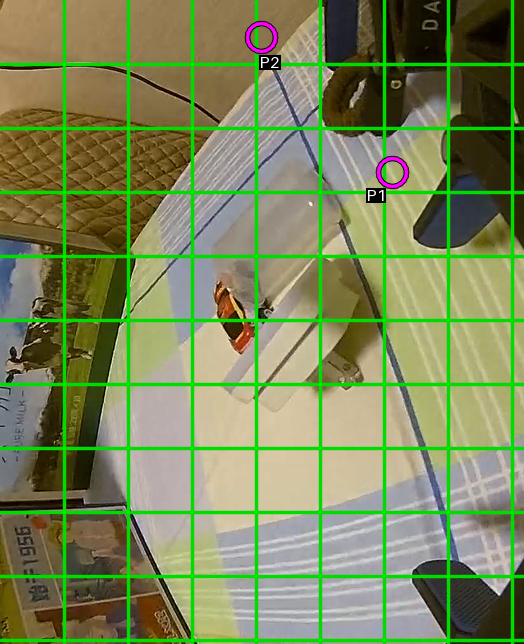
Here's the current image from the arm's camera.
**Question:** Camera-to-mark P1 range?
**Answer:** Roughly 229 mm

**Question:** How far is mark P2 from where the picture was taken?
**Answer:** Roughly 771 mm

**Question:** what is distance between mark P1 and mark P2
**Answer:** Roughly 709 mm

